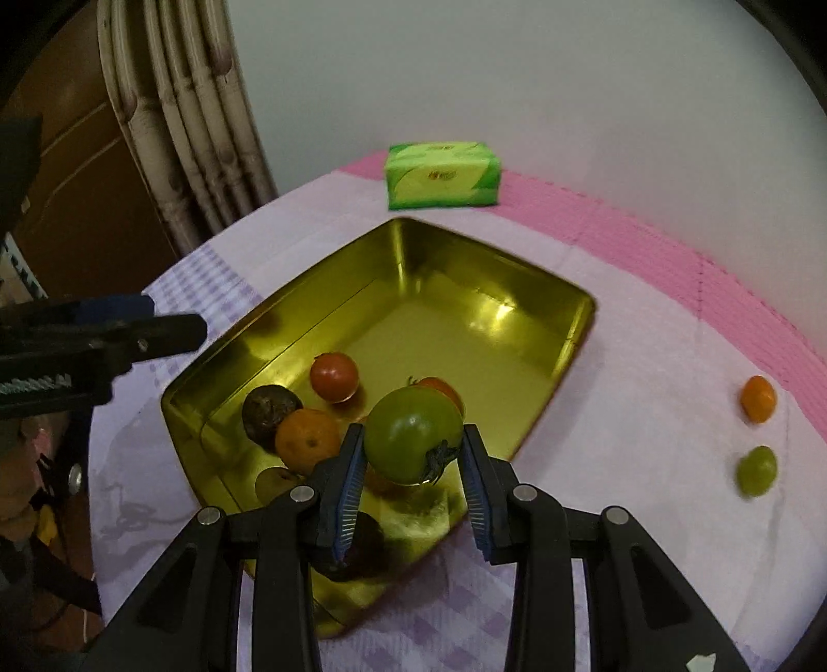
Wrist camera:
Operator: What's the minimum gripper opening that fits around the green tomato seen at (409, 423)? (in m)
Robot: Approx. 0.025m.
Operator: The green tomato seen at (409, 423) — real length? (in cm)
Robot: Approx. 3.6cm.
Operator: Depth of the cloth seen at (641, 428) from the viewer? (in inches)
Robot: Approx. 6.4in.
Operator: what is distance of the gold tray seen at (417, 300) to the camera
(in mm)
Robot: Approx. 248mm.
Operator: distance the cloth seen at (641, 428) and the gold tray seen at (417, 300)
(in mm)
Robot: Approx. 190mm.
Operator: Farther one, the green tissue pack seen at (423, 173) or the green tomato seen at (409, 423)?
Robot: The green tissue pack.
